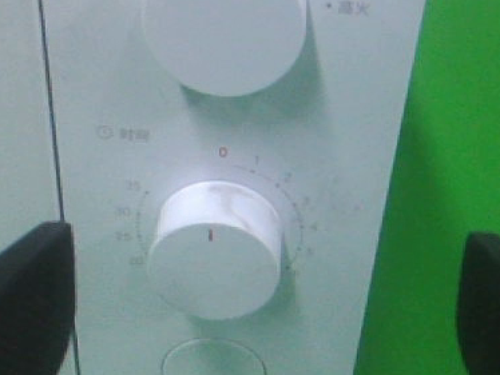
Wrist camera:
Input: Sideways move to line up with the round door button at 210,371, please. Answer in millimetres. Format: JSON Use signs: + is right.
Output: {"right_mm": -20}
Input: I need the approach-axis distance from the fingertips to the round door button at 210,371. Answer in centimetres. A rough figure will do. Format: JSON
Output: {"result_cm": 7}
